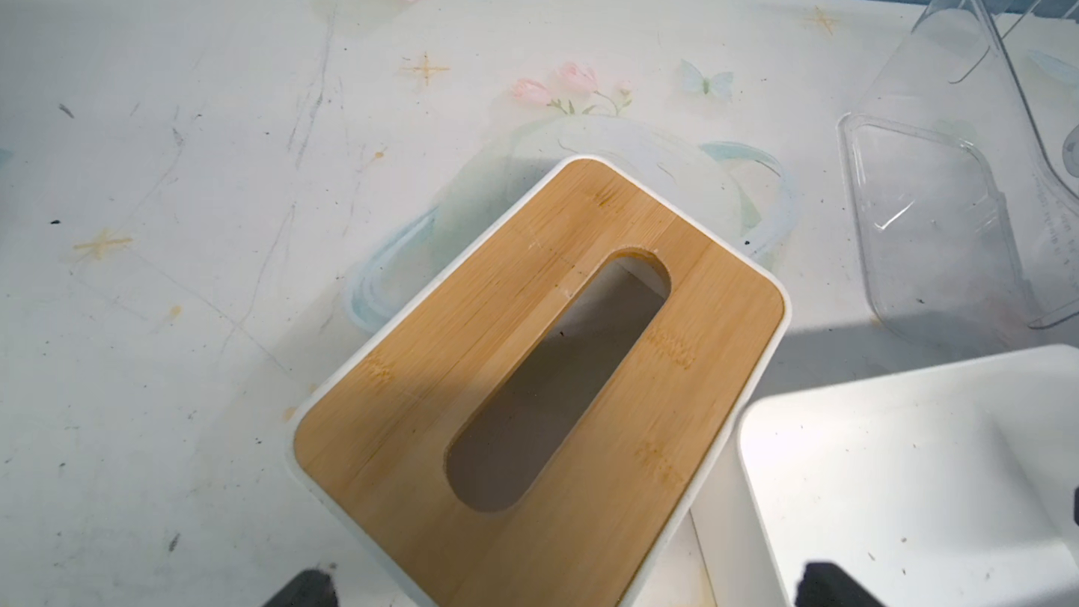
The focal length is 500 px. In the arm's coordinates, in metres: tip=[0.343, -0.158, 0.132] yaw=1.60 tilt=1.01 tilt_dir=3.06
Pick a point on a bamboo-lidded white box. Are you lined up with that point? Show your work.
Bamboo-lidded white box: at (408, 428)
Spot straight below the gripper: (532, 586)
Error right in the picture ~ -0.042 m
Error up in the picture ~ 0.043 m
Picture right, in the arm's axes = (cos(yaw), sin(yaw)) = (cos(1.60), sin(1.60)) = (-0.029, 1.000)
Picture up, in the arm's axes = (-sin(yaw), cos(yaw)) = (-1.000, -0.029)
Move = error right * picture right + error up * picture up = -0.042 * (-0.029, 1.000) + 0.043 * (-1.000, -0.029) = (-0.042, -0.043) m
New position = tip + move = (0.343, -0.158) + (-0.042, -0.043) = (0.301, -0.201) m
Length of the move = sqrt((-0.042)**2 + (-0.043)**2) = 0.060 m
Lined up (within 0.02 m)? 0.060 >= 0.02, so no
